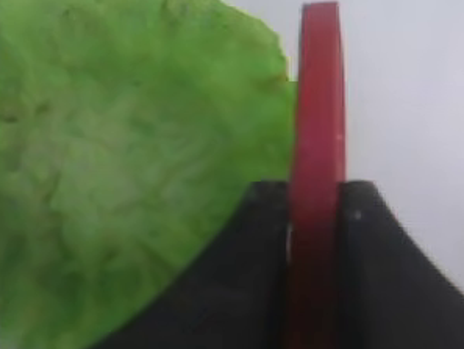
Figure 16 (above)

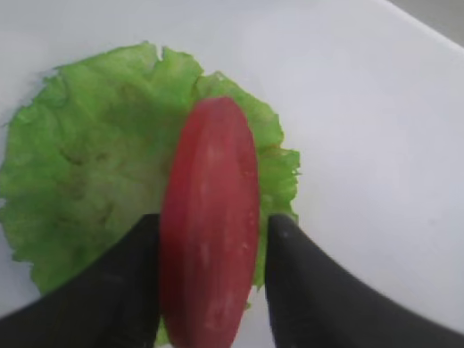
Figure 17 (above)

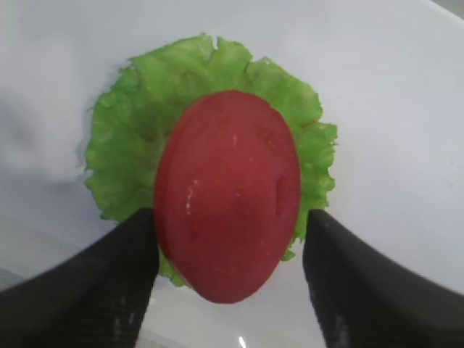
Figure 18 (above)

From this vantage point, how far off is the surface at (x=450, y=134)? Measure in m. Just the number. 0.198
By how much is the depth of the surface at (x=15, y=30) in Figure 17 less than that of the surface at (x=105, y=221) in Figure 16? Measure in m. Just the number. 0.051
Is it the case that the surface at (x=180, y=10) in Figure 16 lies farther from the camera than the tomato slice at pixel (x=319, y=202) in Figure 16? yes
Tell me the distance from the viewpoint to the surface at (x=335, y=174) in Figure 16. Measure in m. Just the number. 0.110
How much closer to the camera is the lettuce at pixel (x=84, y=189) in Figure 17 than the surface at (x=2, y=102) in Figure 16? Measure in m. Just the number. 0.059
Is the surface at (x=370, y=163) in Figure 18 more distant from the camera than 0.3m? no
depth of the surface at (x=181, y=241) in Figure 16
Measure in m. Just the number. 0.229
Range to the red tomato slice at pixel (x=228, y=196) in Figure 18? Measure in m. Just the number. 0.120
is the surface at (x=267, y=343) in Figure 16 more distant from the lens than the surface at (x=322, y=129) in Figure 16 no
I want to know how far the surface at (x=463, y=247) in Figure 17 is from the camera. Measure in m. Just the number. 0.221
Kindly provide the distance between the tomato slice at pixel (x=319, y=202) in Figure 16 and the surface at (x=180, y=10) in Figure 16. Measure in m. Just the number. 0.131
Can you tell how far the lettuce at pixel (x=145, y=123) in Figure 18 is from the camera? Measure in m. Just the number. 0.165
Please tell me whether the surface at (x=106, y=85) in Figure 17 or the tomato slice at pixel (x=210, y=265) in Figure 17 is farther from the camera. surface at (x=106, y=85) in Figure 17
